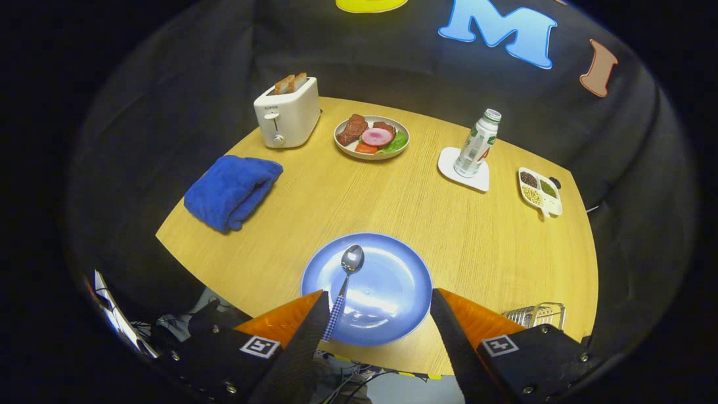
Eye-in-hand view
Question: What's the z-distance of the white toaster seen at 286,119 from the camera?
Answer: 45.5 cm

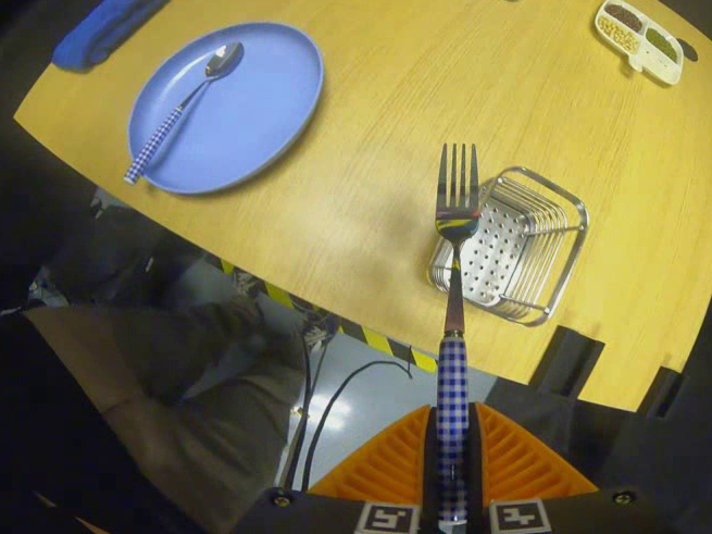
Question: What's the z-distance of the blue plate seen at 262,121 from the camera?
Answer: 30.5 cm

